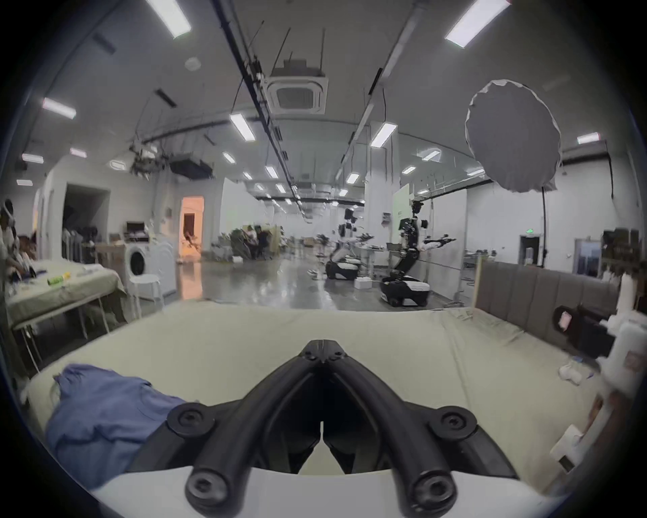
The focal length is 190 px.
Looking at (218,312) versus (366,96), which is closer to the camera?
(218,312)

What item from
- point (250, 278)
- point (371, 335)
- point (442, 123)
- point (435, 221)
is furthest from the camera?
point (442, 123)

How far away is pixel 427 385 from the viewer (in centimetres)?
42.8

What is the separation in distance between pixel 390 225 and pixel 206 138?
27.022ft

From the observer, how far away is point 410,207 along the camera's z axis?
136.68 inches

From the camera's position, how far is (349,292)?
3.25 metres

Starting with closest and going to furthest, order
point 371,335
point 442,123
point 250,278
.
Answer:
point 371,335 < point 250,278 < point 442,123

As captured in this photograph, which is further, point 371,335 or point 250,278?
point 250,278

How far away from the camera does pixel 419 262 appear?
3710 millimetres

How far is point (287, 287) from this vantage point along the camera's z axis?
337.2 cm

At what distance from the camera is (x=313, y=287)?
3.46 meters

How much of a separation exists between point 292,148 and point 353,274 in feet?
22.33

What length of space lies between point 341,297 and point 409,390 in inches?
98.97

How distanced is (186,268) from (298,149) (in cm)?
682.8

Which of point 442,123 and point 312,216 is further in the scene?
point 312,216

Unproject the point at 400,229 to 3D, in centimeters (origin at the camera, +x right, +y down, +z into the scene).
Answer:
(117.4, -46.2, 275.2)

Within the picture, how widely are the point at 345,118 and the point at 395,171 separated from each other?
2.56 metres

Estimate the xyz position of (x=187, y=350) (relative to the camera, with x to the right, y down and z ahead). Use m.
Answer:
(-0.463, 0.310, 0.497)

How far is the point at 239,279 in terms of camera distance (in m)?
3.67

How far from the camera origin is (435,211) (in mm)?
3098

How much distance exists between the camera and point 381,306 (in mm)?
2584

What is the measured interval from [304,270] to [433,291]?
3.23 metres

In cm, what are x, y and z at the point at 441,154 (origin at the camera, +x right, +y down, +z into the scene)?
(522.8, -467.0, 663.2)
